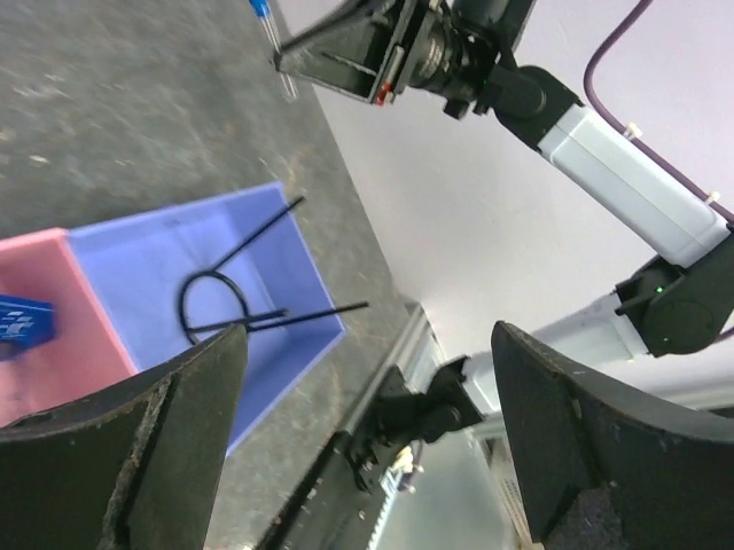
> Tell me the distance from the viewpoint to point (273,482).
a) 0.422 metres b) 1.413 metres c) 0.772 metres
a
> Is point (170,270) less than 0.79 metres out from the lens?
a) Yes b) No
a
> In terms of depth, which comes first from the camera: point (44,63) or point (568,469)?
a) point (568,469) b) point (44,63)
a
> Estimate how far point (568,469) lies from point (170,270) in the physical scene.
a) 0.366 metres b) 0.182 metres
a
> So how far is point (44,63) from point (297,71)?
a) 1.969 metres b) 0.193 metres c) 0.908 metres d) 0.419 metres
b
> Which object, point (357,346) or point (70,136), has more distance to the camera?
a) point (357,346) b) point (70,136)
a
